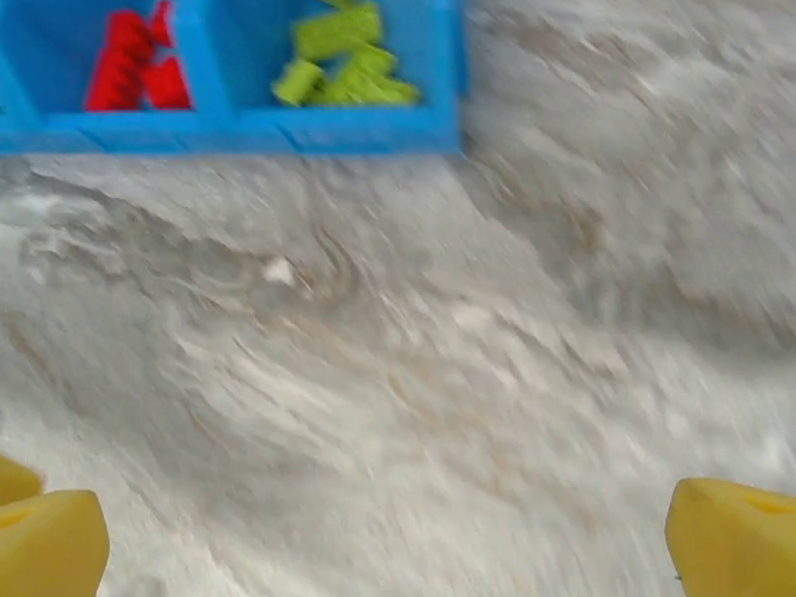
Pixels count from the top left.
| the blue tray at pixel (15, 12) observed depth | 0.38m. |
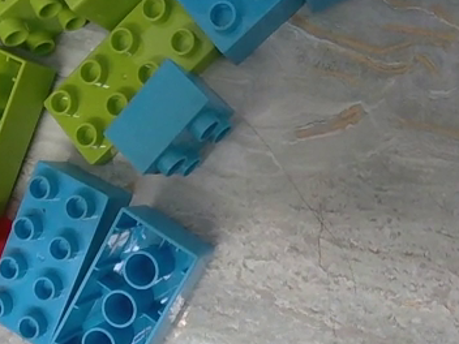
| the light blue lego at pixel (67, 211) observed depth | 0.18m. |
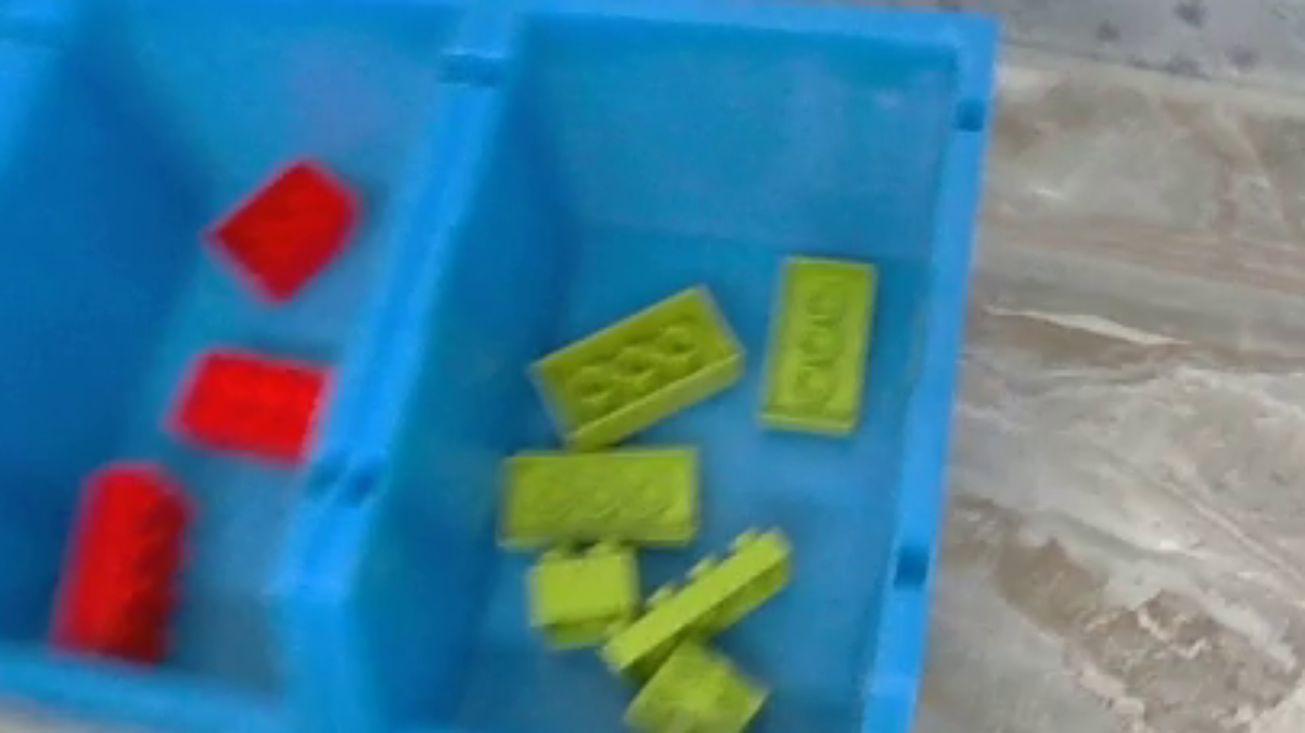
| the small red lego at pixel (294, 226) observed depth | 0.47m. |
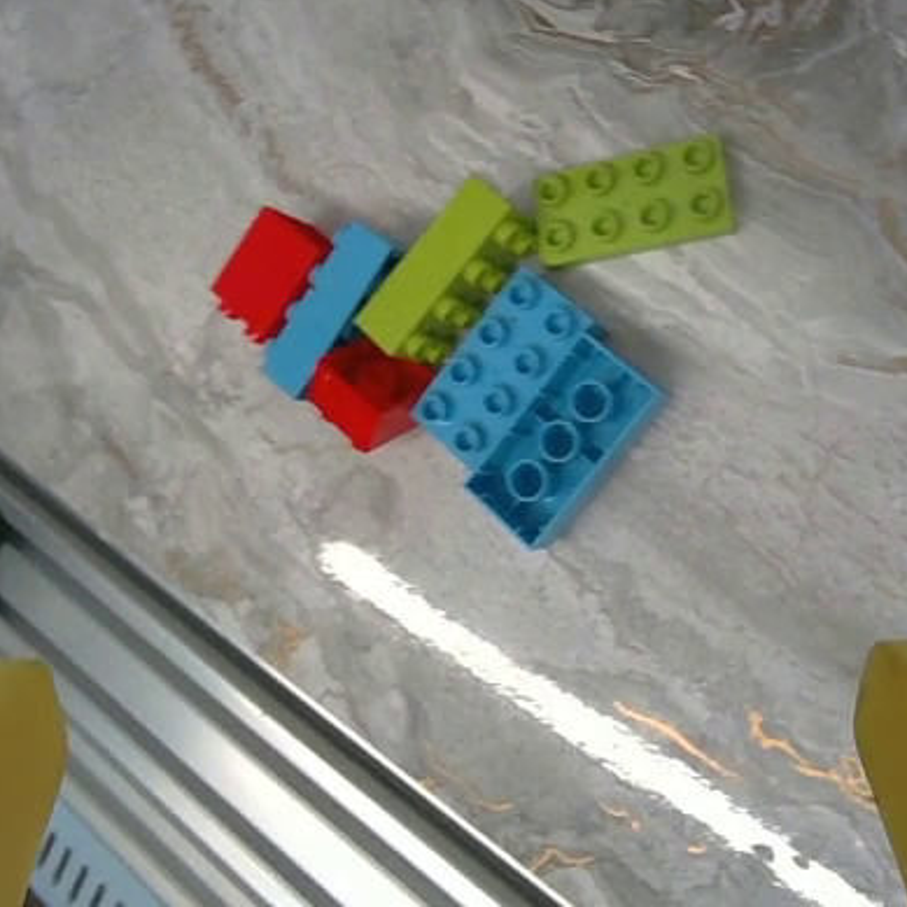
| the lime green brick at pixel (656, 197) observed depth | 0.29m. |
